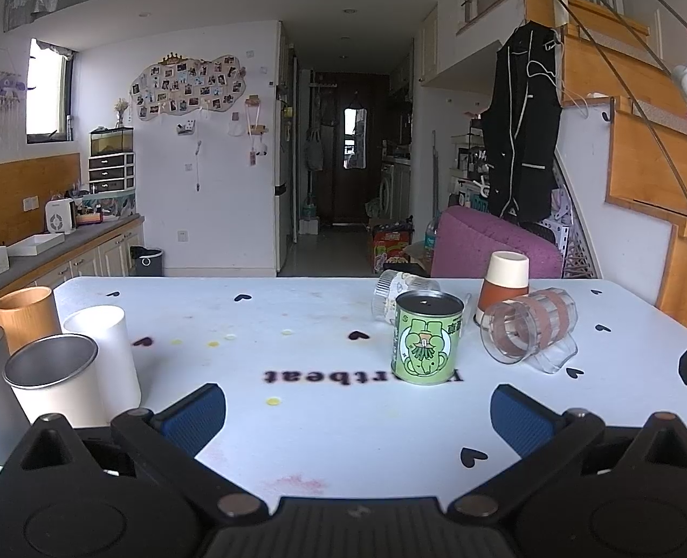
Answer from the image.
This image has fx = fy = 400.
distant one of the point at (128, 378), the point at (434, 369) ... the point at (434, 369)
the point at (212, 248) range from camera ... 298.1 cm
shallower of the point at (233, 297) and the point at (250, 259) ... the point at (233, 297)
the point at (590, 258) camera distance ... 86.3 cm
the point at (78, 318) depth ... 31.7 cm
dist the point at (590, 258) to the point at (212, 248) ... 267.4 cm
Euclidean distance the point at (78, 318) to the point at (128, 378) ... 7.5 cm
